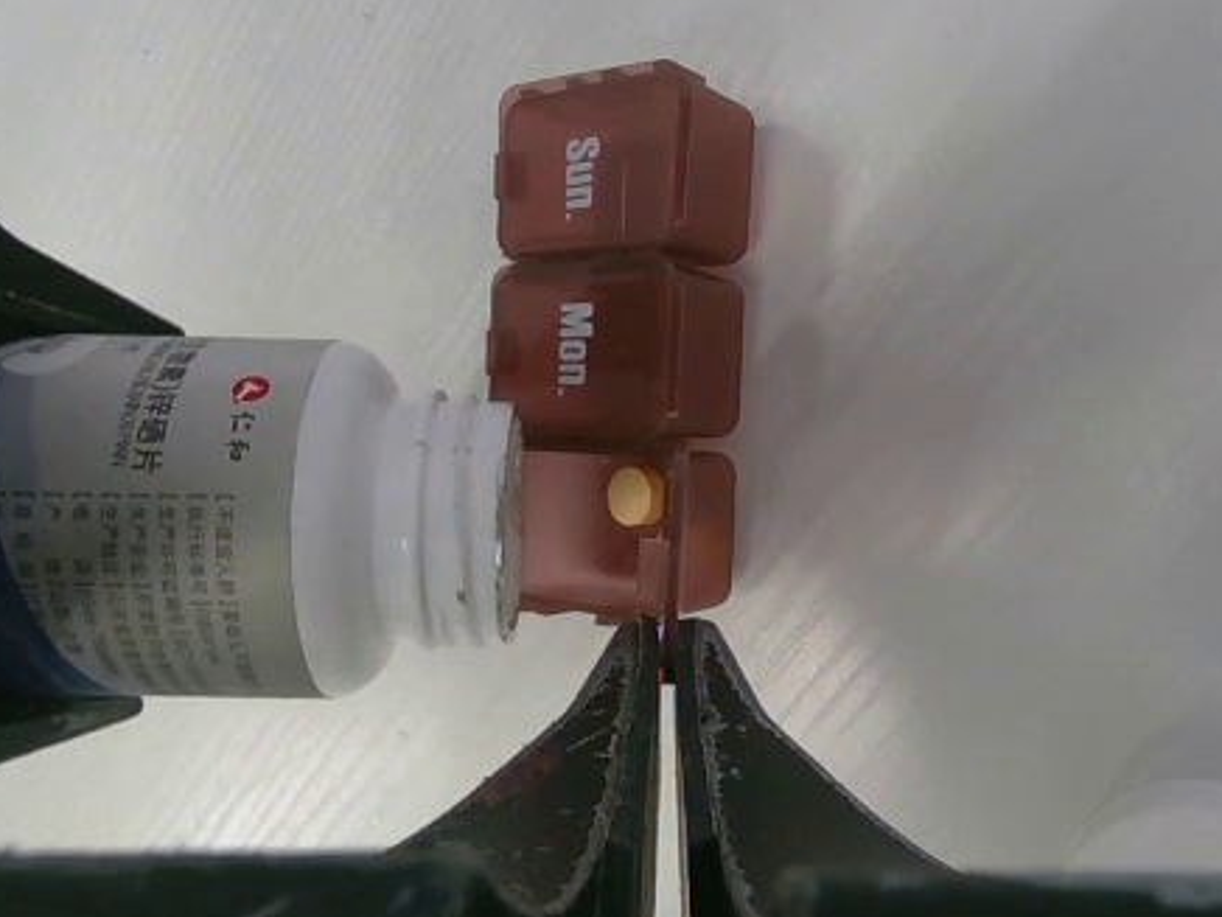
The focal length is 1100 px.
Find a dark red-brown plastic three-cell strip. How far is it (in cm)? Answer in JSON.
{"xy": [612, 346], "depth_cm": 17.1}
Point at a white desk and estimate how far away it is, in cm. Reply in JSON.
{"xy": [1150, 152], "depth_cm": 15.7}
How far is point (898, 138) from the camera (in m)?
0.17
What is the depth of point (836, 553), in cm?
18.0
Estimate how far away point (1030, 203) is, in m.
0.17
